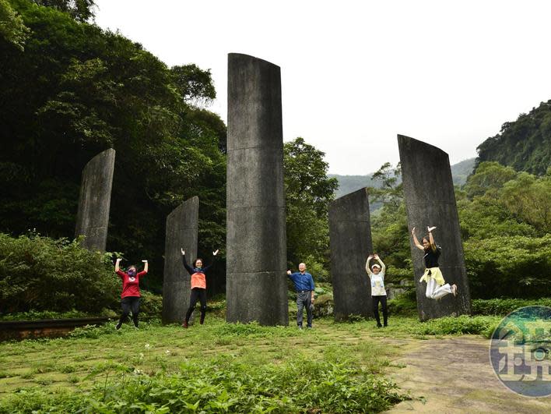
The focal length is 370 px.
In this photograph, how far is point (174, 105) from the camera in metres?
21.0

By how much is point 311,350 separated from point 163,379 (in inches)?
114

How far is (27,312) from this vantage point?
9013 millimetres

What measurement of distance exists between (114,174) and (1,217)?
5484 millimetres

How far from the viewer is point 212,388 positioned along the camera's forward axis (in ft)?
8.77

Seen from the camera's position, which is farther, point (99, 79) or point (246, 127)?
point (99, 79)

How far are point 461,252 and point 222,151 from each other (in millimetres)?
25089

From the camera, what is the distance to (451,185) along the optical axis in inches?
419

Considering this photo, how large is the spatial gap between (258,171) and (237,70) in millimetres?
3075

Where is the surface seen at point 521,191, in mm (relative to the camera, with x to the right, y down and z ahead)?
(17088, -1082, 25475)

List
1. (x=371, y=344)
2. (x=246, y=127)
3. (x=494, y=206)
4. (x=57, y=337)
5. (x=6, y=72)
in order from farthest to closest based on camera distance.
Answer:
(x=494, y=206) → (x=6, y=72) → (x=246, y=127) → (x=57, y=337) → (x=371, y=344)

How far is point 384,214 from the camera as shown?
50182 mm

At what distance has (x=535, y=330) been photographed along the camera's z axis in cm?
473

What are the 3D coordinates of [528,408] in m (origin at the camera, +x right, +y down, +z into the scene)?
(1.75, 1.39, 2.54)

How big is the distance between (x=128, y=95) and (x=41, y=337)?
13195mm

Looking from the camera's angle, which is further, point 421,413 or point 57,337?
point 57,337

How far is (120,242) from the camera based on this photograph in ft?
63.1

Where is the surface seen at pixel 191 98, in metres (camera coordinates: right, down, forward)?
(-6.78, -8.71, 30.35)

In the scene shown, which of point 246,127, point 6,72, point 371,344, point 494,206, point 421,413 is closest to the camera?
point 421,413

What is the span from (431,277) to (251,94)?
642 centimetres

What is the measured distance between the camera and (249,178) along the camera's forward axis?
376 inches

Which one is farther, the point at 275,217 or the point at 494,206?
the point at 494,206

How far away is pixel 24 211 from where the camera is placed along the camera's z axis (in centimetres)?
1683
